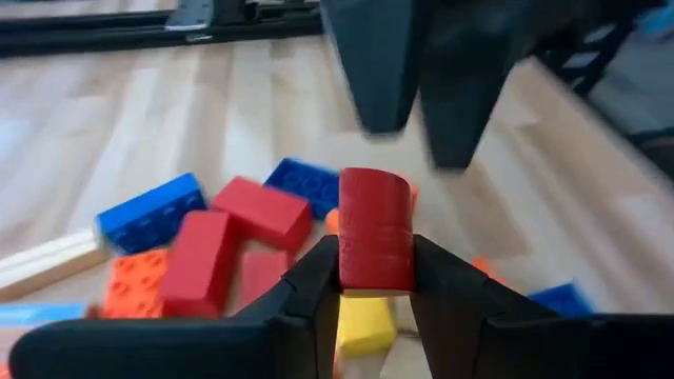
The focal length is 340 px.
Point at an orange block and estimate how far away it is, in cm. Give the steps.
Pixel: (132, 301)
Edge pixels: (111, 281), (158, 285)
Apparent span = √((158 − 111)² + (285 − 281)²) = 47 px
True span ≈ 2.8 cm
Depth = focal length × true span ÷ apparent span = 340 × 2.8 ÷ 47 = 20.3 cm
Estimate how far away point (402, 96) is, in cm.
8.4
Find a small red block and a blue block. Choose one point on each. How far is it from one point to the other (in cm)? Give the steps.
Small red block: pixel (272, 214), depth ≈ 22.2 cm
Blue block: pixel (139, 225), depth ≈ 22.0 cm
Offset in the image plane ≈ 8.7 cm
Depth offset = 22.2 − 22.0 = 0.2 cm
Straight-line distance = √(offset in the image plane² + depth offset²) = √(8.7² + 0.2²) = 8.7 cm
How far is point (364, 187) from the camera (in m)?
0.086
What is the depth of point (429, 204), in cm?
26.5
